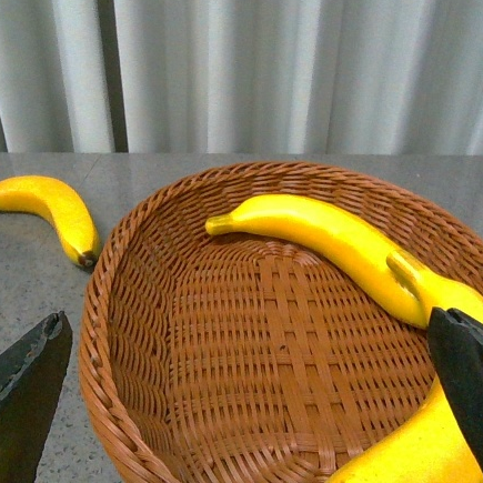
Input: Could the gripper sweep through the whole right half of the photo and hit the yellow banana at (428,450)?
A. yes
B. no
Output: A
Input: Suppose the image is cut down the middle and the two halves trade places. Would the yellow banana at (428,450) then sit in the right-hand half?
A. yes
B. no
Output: B
